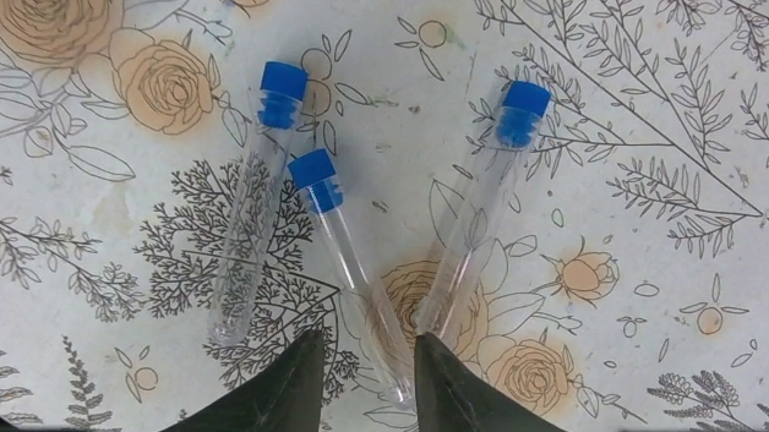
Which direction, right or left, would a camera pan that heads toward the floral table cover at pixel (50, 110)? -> left
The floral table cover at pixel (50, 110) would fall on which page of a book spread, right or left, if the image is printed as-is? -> left
